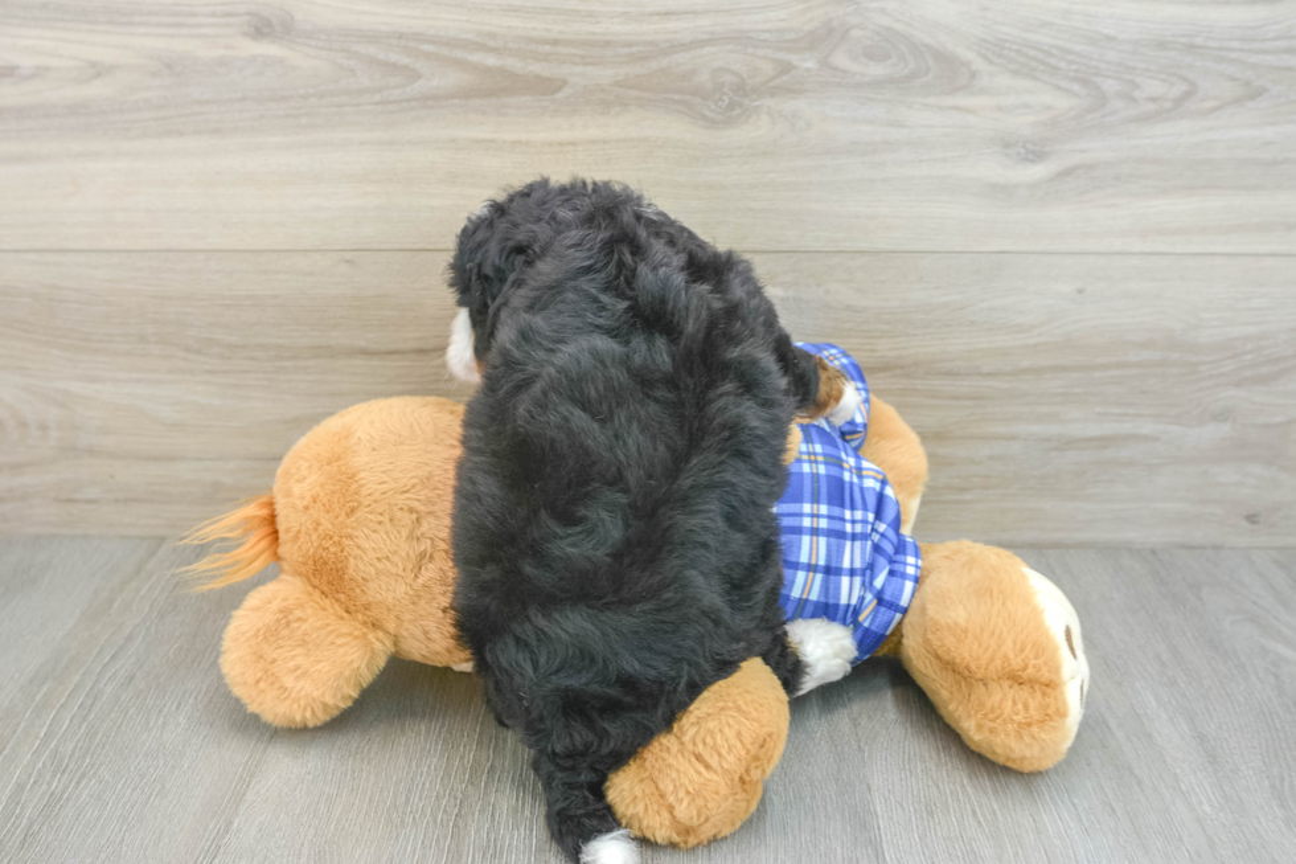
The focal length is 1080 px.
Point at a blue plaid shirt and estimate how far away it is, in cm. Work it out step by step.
Location: (845, 529)
Edges: (824, 344), (858, 662)
Size in the image = √((858 − 824)² + (662 − 344)²) = 320 px
True size ≈ 15.4 cm
Depth = focal length × true size ÷ size in the image = 1080 × 15.4 ÷ 320 = 52.0 cm
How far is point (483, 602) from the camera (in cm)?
42.5
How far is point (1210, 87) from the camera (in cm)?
57.5
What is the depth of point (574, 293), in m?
0.427
